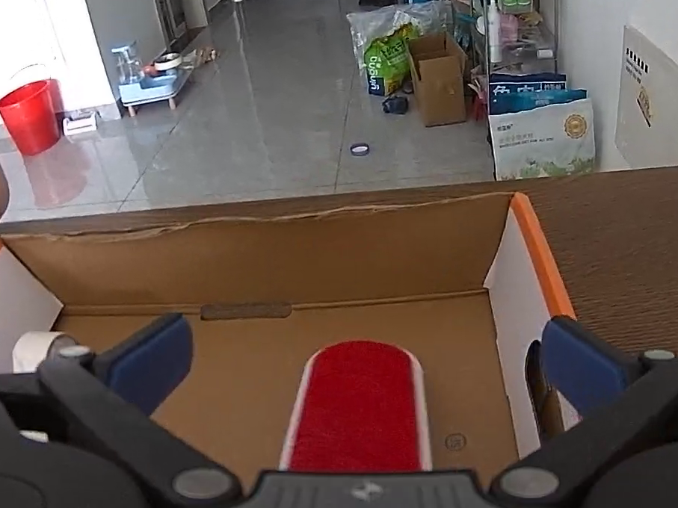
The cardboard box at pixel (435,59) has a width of 19.0cm.
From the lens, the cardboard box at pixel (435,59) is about 200.8cm away.
